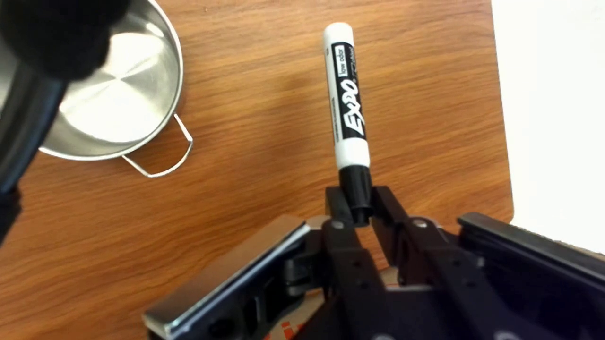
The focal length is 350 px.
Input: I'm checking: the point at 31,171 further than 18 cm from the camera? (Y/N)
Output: Y
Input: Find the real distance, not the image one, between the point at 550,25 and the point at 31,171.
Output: around 44.9 cm
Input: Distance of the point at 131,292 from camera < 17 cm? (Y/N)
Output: N
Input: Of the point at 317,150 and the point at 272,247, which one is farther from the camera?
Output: the point at 317,150
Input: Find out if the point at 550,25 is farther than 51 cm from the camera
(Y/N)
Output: N
